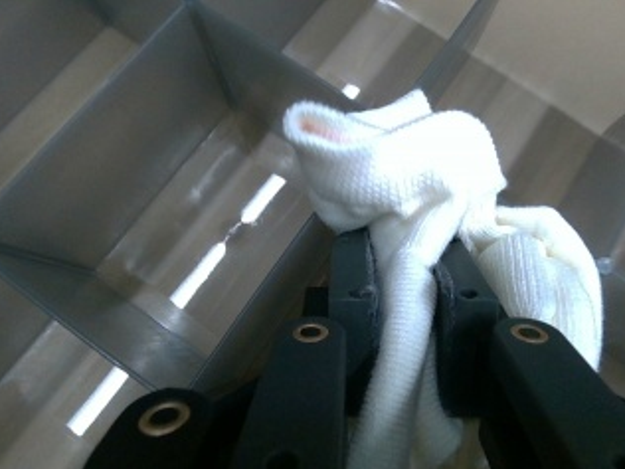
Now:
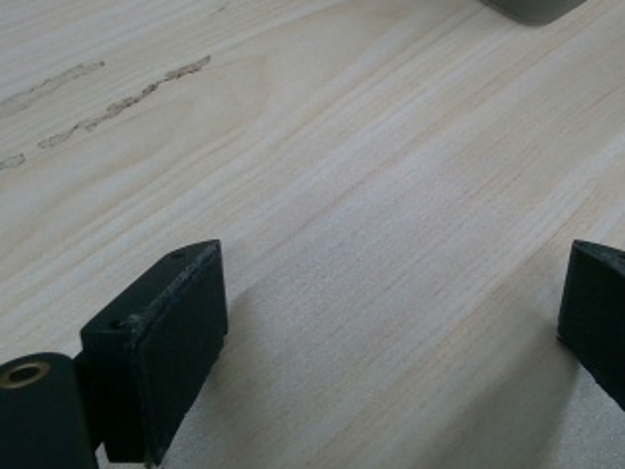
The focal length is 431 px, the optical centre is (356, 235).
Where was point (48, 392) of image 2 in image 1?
on the gripper
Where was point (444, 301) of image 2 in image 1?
out of view
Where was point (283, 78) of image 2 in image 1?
out of view
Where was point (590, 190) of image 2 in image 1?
out of view
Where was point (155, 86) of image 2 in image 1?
out of view
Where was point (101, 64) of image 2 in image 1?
out of view
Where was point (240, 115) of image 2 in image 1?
out of view
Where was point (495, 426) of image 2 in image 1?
out of view
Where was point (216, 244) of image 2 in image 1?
on the gripper
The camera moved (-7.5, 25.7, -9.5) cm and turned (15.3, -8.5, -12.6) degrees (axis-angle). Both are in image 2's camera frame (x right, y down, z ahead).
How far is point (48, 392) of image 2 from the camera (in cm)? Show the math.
Match in image 1: it moves with the camera, so can't triangulate
Depth by eye ≈ 5.5 cm
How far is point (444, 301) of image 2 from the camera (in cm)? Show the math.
Match in image 1: out of view, so can't triangulate
Depth by eye ≈ 10.8 cm
